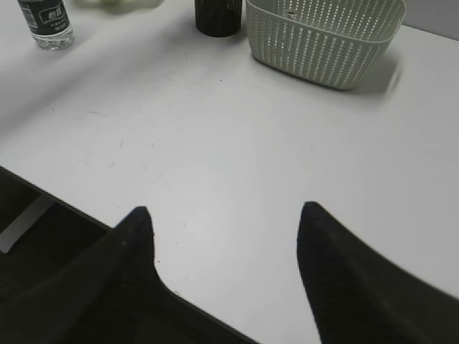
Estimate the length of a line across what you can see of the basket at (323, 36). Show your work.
Physical size ≈ 19.2 cm
Opposite edges: (249, 45), (389, 45)
Apparent size = 389 − 249 = 140 px
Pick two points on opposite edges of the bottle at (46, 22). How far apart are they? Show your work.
Physical size ≈ 5.8 cm
Opposite edges: (29, 29), (67, 14)
Apparent size = √((67 − 29)² + (29 − 14)²) = 41 px
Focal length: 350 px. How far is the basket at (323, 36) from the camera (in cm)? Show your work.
Distance from the camera = focal length × physical size / apparent size = 350 × 19.2 / 140 = 48.0 cm
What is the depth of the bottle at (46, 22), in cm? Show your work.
Distance from the camera = focal length × physical size / apparent size = 350 × 5.8 / 41 = 49.5 cm
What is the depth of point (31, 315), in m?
0.06
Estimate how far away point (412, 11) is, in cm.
60.3
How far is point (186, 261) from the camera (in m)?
0.35
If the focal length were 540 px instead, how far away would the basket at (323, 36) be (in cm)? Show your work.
Distance from the camera = focal length × physical size / apparent size = 540 × 19.2 / 140 = 74.1 cm
